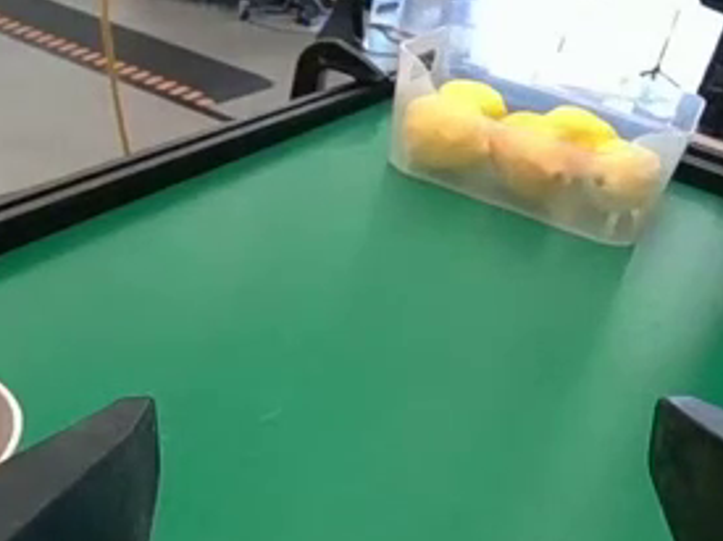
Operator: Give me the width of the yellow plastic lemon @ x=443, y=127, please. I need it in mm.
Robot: I'd estimate 55 millimetres.
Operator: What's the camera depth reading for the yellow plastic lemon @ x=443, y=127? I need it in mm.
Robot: The depth is 565 millimetres.
